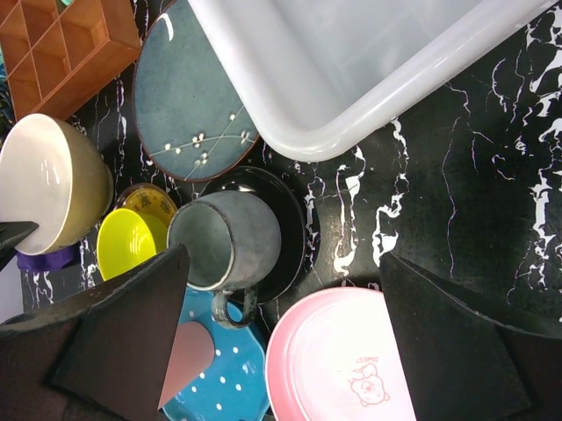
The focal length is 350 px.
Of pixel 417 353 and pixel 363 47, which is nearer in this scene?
pixel 417 353

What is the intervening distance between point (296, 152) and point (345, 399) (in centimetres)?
25.7

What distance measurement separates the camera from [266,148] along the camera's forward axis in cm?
36.9

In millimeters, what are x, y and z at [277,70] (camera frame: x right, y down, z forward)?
(-6, -106, 253)

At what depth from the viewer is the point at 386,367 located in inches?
12.24

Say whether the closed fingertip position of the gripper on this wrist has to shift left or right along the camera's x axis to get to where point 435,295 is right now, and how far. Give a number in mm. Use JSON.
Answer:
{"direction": "right", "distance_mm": 43}

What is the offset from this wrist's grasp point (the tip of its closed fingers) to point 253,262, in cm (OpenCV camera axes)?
(-2.5, 2.3, 15.1)

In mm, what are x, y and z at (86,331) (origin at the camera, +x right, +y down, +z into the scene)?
(-44, 26, 75)

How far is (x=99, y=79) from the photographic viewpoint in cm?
48.3

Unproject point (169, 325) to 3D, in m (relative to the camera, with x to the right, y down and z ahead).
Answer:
(-0.042, 0.041, 0.126)

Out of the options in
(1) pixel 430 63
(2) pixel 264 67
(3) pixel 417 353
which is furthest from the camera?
(2) pixel 264 67

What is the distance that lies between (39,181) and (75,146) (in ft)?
0.47

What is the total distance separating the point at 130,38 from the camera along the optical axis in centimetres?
44.4

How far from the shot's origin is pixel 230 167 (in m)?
0.36

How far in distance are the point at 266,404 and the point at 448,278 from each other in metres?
0.23

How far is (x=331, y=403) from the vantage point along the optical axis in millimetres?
341

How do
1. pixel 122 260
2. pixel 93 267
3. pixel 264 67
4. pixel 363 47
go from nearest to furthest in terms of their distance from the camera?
1. pixel 264 67
2. pixel 363 47
3. pixel 122 260
4. pixel 93 267

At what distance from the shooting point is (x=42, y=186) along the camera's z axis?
50.8cm

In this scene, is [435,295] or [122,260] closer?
[435,295]

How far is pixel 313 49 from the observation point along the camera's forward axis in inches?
12.91

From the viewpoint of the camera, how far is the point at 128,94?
47.6 cm

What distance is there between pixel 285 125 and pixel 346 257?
160 millimetres

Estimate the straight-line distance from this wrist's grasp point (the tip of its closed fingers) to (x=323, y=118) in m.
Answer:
0.15

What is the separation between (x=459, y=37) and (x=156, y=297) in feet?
0.58

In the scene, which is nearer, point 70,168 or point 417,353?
point 417,353

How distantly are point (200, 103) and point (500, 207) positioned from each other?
0.32 meters

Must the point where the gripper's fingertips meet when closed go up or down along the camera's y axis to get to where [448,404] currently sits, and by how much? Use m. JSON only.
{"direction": "down", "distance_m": 0.029}
